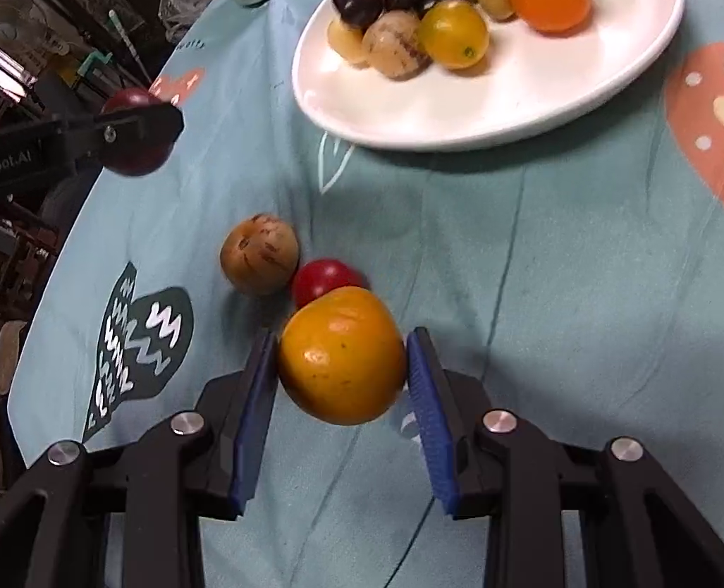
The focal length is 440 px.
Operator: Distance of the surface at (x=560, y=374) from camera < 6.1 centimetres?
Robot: No.
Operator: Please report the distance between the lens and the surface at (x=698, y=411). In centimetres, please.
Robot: 11.3 centimetres.
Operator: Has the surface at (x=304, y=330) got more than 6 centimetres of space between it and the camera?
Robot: Yes.
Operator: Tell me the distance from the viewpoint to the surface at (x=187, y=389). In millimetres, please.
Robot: 241 millimetres.
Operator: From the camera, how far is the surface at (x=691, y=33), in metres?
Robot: 0.144 metres.
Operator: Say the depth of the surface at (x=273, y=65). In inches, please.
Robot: 12.4 inches.
